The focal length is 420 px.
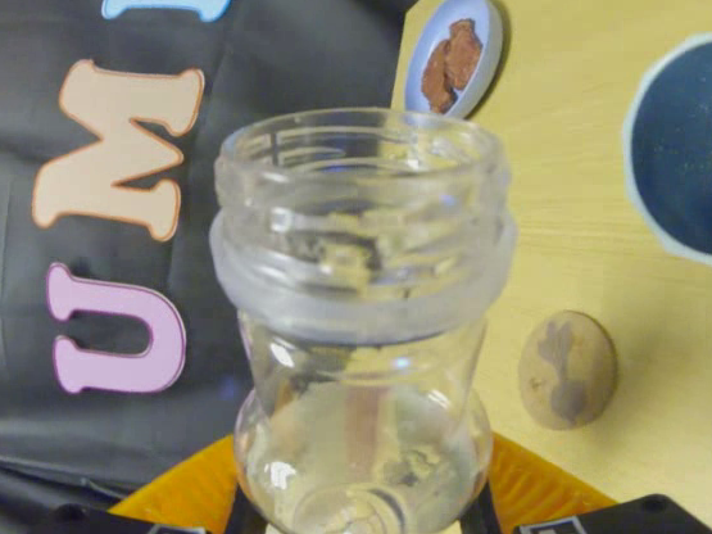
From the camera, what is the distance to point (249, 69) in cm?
66.7

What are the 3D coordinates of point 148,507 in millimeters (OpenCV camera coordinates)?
(-54, 71, 81)

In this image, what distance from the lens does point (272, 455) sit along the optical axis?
9.3 cm

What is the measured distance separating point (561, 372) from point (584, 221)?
11.5cm

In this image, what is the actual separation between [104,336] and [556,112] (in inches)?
31.91

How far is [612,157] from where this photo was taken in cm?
22.5

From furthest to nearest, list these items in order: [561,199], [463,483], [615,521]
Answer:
[561,199]
[463,483]
[615,521]

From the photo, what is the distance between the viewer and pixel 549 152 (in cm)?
29.0

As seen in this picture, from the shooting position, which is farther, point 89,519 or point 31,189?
point 31,189

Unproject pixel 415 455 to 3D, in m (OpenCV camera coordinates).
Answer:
(0.013, 0.050, 0.088)

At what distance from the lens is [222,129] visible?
2.220 ft

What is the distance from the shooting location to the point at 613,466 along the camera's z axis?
17.9 cm

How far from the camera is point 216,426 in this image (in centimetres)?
76.6

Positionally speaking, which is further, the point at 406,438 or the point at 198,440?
the point at 198,440

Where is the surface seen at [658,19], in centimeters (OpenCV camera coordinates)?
(19.4, -18.3, 16.9)

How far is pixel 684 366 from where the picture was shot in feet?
0.51

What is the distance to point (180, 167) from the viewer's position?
67.1 centimetres

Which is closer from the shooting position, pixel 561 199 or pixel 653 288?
pixel 653 288

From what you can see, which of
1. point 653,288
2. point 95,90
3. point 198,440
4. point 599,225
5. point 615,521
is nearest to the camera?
point 615,521

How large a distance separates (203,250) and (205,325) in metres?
0.16

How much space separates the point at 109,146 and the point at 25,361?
0.54 metres

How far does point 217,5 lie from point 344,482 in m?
0.87

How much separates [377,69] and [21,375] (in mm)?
1034
